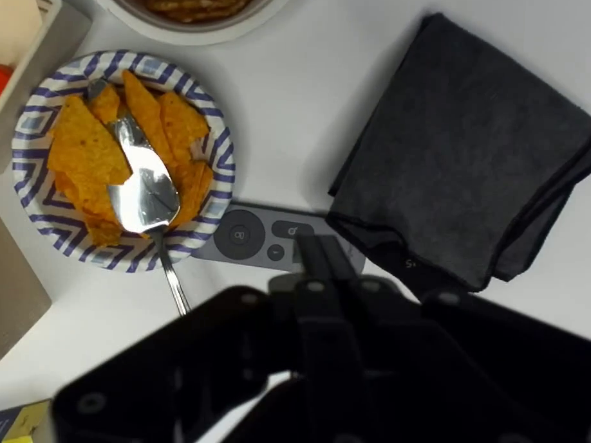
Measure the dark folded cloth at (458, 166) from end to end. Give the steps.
Actual size ≈ 17.0 cm
Endpoints: (384, 269), (528, 71)
Apparent size = sqrt((528 - 384)^2 + (269 - 71)^2) = 245 px
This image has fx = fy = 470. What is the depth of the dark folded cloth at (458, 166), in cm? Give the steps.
Distance = focal length * actual size / apparent size = 470 * 17.0 / 245 = 32.6 cm
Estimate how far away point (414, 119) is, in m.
0.322
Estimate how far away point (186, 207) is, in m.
0.337
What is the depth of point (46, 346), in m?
0.383
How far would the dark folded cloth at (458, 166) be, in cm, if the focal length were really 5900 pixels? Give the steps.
Distance = focal length * actual size / apparent size = 5900 * 17.0 / 245 = 409.4 cm
